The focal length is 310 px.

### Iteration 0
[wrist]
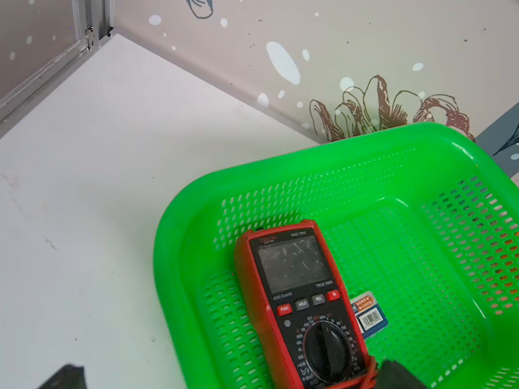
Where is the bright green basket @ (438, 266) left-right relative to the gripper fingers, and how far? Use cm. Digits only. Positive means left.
-24.9

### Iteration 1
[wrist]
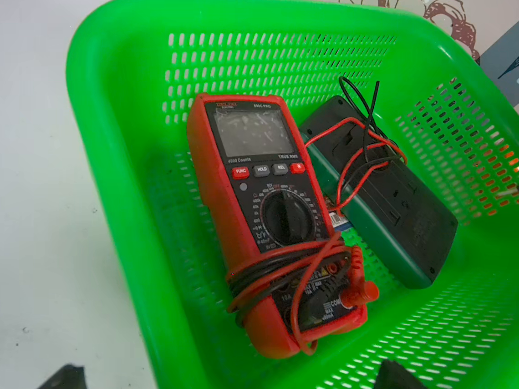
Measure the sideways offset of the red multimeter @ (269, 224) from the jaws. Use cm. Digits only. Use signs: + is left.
-2.3
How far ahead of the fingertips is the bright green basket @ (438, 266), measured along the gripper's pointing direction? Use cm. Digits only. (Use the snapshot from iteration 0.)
23.3
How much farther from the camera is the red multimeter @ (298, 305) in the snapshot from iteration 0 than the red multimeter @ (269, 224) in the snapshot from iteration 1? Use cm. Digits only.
5.1
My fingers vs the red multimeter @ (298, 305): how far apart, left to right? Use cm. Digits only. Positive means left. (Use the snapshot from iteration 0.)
-5.2
